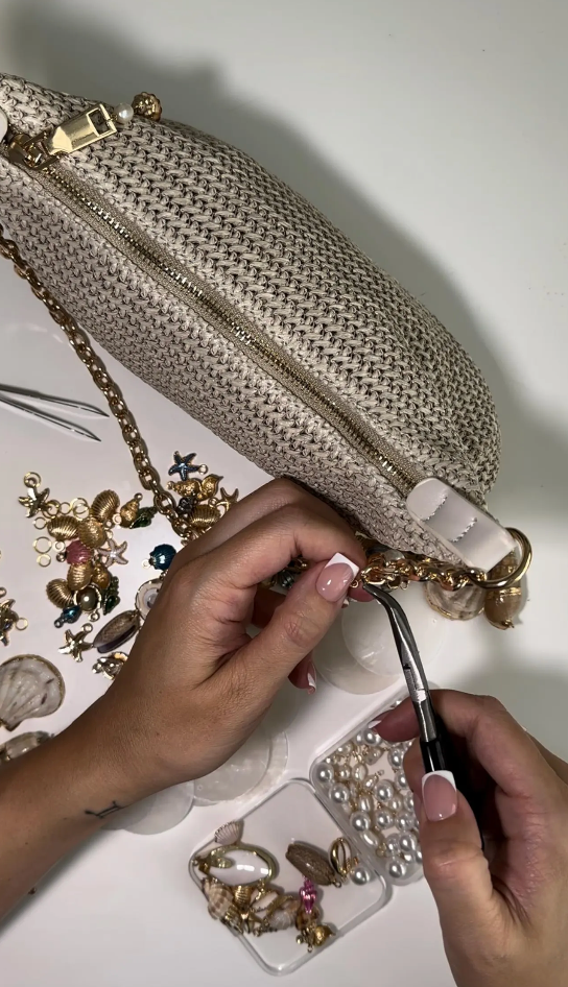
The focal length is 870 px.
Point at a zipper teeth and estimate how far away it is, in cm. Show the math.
Location: (232, 328)
Edges: (47, 168), (417, 481)
Size in pixels = √((417 - 47)² + (481 - 168)²) = 485 px
Actual size ≈ 16.4 cm
Distance = focal length · actual size / size in pixels = 870 · 16.4 / 485 = 29.4 cm
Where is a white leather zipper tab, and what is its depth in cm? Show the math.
Location: (459, 524)
Edges: (413, 488), (503, 557)
Size in pixels = √((503 - 413)² + (557 - 488)²) = 113 px
Actual size ≈ 3.7 cm
Distance = focal length · actual size / size in pixels = 870 · 3.7 / 113 = 28.5 cm
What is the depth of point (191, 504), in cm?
38.8
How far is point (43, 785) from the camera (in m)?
0.34
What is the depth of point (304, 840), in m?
0.39
